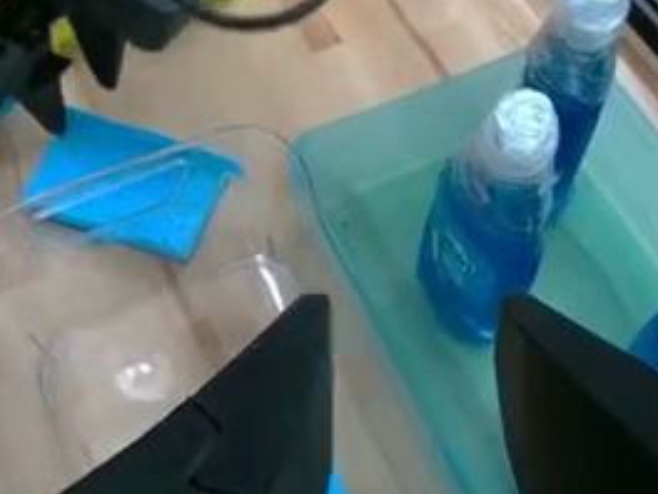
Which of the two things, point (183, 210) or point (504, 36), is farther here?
point (504, 36)

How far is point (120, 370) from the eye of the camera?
435mm

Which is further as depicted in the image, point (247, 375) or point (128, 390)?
point (128, 390)

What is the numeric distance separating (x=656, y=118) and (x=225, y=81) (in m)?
0.280

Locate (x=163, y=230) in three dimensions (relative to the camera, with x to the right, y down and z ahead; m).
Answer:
(-0.093, -0.010, 0.462)

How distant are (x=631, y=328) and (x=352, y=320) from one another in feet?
0.503

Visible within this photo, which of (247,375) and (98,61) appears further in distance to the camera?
(98,61)

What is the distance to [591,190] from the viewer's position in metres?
0.482

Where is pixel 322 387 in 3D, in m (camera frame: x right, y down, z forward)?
(-0.001, 0.014, 0.084)

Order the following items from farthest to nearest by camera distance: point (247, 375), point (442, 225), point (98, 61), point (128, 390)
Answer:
point (98, 61) > point (128, 390) > point (442, 225) > point (247, 375)

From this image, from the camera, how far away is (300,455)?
7.3 cm

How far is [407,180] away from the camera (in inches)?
19.18

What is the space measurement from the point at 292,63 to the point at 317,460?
0.468 meters

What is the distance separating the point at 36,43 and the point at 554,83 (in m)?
0.251

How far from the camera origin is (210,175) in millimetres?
478

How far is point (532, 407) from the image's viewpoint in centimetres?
9.0

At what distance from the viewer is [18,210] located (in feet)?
1.576

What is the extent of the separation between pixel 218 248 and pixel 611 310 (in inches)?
8.82

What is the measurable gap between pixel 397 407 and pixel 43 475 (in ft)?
0.588

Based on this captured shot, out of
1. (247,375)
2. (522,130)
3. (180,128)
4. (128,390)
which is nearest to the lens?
(247,375)

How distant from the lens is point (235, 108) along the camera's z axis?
20.22 inches

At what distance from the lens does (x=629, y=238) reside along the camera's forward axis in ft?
1.531

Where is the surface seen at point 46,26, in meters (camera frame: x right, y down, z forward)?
(-0.140, -0.110, 0.400)
